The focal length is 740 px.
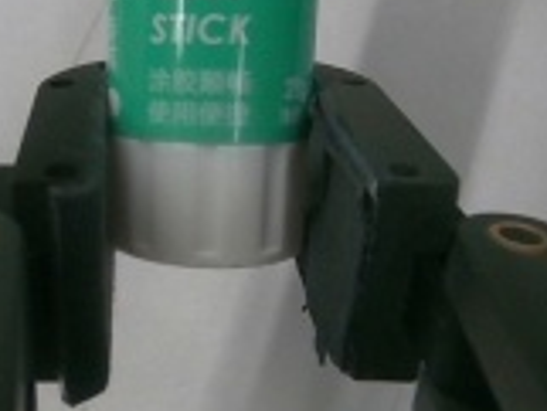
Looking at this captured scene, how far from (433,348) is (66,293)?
0.043 m

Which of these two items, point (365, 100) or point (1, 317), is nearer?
point (1, 317)

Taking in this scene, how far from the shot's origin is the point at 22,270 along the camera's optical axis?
7.1 centimetres

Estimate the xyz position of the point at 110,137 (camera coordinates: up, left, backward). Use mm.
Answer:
(9, 22, -96)

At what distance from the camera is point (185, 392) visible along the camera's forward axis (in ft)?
0.465

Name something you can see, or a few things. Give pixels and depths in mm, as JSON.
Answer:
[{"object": "glue stick", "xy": [212, 11], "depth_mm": 89}]

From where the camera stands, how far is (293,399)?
0.139 metres

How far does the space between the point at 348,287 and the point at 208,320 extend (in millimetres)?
61

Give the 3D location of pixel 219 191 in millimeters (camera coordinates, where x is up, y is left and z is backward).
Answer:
(2, 7, -96)

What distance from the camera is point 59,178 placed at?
81 mm

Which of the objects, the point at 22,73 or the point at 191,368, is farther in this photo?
the point at 22,73

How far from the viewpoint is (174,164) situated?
0.094 metres

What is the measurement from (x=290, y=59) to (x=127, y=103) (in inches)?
0.85

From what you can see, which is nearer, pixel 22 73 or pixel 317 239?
pixel 317 239

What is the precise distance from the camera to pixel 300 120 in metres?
0.099

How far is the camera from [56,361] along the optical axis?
0.084 meters

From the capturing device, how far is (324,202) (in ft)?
0.323

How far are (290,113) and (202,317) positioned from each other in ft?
0.204
